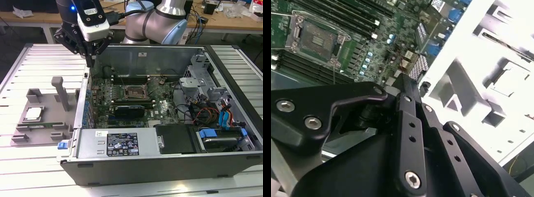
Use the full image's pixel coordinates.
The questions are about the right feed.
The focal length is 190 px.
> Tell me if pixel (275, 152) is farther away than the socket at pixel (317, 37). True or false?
false
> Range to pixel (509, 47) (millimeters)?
roughly 345 millimeters
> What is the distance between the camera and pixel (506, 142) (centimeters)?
roughly 49.2 centimeters
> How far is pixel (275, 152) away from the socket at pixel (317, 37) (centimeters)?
roughly 30.5 centimeters
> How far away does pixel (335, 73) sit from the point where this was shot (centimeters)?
roughly 36.2 centimeters
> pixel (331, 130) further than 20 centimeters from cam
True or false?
false
